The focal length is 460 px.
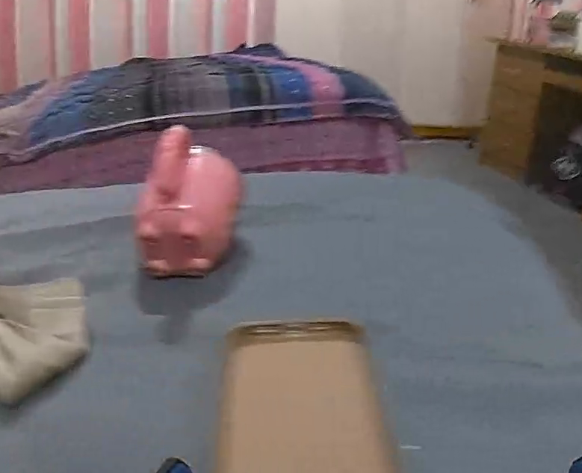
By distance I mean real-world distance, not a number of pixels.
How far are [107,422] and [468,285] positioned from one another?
23.8 cm

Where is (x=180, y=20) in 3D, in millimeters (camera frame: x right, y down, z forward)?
(-776, -1446, 2772)

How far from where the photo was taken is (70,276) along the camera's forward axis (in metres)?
0.326

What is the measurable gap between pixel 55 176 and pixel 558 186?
2052 millimetres

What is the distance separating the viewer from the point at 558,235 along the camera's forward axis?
1.578 m

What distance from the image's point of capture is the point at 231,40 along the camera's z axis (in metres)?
2.923

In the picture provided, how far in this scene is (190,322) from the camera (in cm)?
27.0

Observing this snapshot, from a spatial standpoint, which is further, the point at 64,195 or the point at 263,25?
the point at 263,25

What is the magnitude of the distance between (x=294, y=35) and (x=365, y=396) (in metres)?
2.544

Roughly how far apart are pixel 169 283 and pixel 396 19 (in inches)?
105.30

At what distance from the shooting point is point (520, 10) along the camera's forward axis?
2568mm

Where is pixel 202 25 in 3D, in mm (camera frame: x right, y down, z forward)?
(-636, -1416, 2823)

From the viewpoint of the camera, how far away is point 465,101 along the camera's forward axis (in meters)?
2.832

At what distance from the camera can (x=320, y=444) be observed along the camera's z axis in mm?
182

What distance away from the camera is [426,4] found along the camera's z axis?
98.83 inches

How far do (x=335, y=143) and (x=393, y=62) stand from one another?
5.490ft

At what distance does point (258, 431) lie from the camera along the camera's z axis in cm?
19.0

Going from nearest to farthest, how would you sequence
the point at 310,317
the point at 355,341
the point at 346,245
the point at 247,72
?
the point at 355,341, the point at 310,317, the point at 346,245, the point at 247,72

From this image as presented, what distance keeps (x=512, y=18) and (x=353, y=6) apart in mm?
1145

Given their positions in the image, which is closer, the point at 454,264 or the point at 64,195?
the point at 454,264

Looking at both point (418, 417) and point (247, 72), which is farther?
point (247, 72)

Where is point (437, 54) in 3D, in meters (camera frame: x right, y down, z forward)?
(0.860, -1.190, 2.664)

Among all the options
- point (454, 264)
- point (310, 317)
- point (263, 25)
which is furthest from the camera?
point (263, 25)
